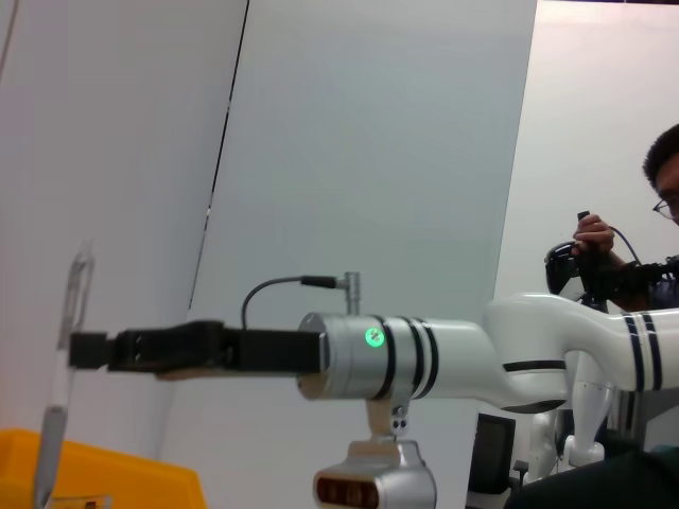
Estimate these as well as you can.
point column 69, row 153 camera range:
61.3 cm
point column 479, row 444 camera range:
261.3 cm
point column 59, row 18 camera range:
57.6 cm
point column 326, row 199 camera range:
87.7 cm
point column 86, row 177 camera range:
64.3 cm
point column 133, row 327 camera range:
76.5 cm
